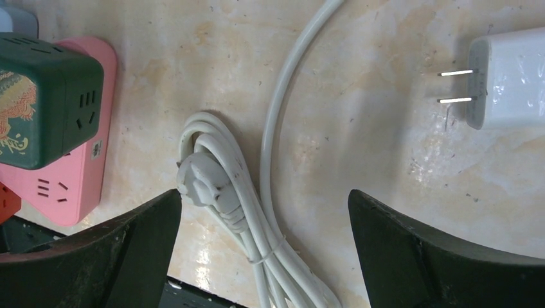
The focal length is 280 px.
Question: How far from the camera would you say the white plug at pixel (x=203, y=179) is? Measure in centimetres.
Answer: 16.6

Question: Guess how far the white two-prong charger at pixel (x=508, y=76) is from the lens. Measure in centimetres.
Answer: 11.5

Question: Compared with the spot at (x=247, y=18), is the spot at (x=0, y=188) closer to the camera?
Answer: Nope

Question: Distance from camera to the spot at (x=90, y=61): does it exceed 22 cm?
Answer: Nope

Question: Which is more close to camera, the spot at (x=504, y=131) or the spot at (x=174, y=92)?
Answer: spot at (x=504, y=131)

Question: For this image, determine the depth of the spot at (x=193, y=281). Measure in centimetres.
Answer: 24.3

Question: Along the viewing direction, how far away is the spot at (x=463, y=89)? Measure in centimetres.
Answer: 14.4

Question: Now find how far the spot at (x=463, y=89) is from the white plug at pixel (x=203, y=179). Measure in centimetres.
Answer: 15.1

